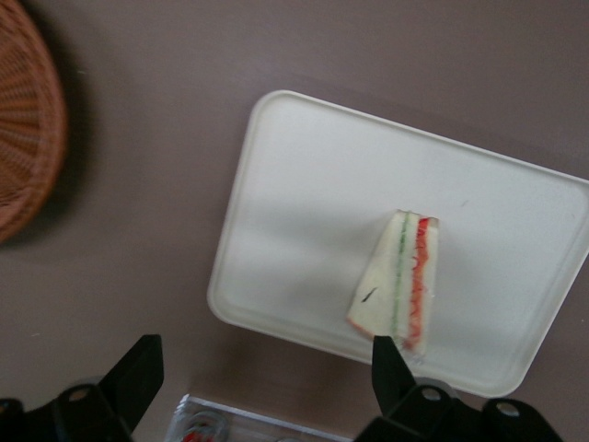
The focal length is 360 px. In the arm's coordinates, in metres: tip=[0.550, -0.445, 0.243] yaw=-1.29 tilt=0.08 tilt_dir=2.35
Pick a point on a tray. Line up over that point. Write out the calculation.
Tray: pixel (304, 213)
Spot straight below the gripper: (299, 229)
Offset right in the image ≈ 0.005 m
Offset up in the image ≈ 0.018 m
Image right, in the arm's axes = (cos(yaw), sin(yaw)) = (cos(-1.29), sin(-1.29)) = (0.277, -0.961)
Image up, in the arm's axes = (-sin(yaw), cos(yaw)) = (0.961, 0.277)
Move = offset right * image right + offset up * image up = 0.005 * (0.277, -0.961) + 0.018 * (0.961, 0.277) = (0.019, 0.000) m
Goal = tip + move = (0.550, -0.445) + (0.019, 0.000) = (0.569, -0.445) m
Length of the move = sqrt(0.019^2 + 0.000^2) = 0.019 m
Lined up before the move (within 0.02 m)? 0.019 < 0.02, so yes
